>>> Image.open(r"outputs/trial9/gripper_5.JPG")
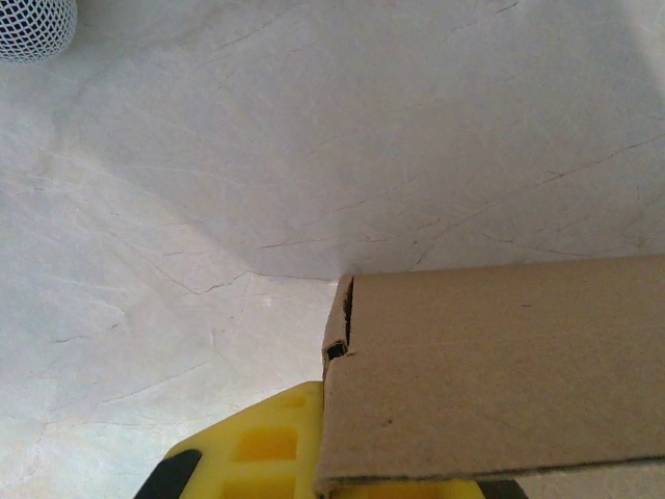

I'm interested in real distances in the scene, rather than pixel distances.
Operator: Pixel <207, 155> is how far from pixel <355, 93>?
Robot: Approximately 0.08 m.
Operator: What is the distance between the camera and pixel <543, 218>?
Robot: Approximately 0.21 m.
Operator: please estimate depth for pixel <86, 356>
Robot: Approximately 0.26 m.
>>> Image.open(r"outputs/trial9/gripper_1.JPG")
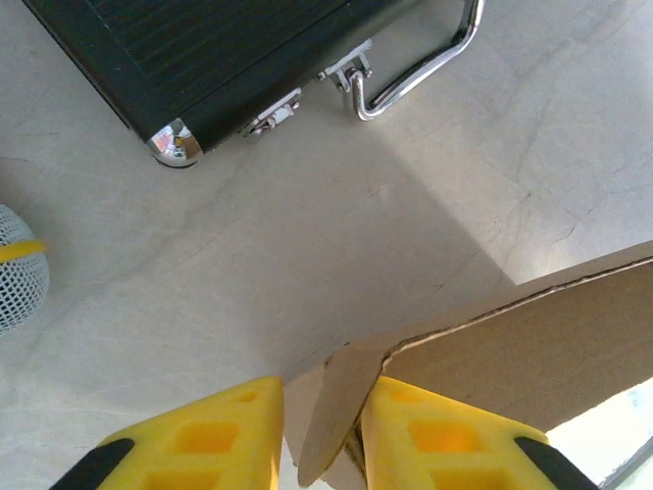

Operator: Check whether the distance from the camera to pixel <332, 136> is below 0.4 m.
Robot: Yep.
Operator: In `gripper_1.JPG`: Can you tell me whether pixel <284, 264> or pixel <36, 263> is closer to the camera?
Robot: Pixel <36, 263>.
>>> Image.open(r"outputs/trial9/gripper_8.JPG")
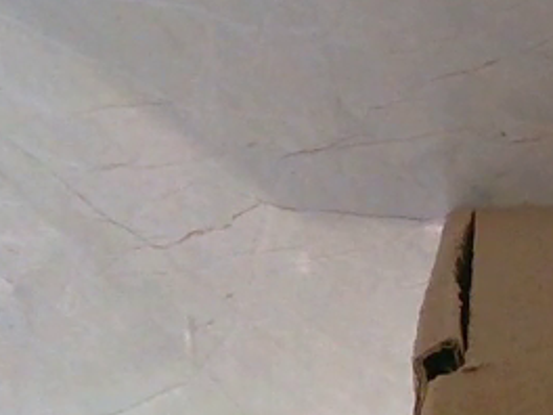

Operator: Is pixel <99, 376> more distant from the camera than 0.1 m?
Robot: Yep.
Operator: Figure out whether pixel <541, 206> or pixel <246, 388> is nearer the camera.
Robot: Pixel <541, 206>.
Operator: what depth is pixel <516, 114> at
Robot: Approximately 0.20 m.
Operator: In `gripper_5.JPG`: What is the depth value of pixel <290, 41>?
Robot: Approximately 0.17 m.
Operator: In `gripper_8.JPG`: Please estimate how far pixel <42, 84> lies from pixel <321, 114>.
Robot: Approximately 0.07 m.
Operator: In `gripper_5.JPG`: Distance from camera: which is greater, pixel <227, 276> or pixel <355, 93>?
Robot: Pixel <227, 276>.
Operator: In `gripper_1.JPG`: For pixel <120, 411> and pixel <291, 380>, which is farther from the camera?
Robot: Pixel <291, 380>.
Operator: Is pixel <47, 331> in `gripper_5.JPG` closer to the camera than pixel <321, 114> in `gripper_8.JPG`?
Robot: Nope.
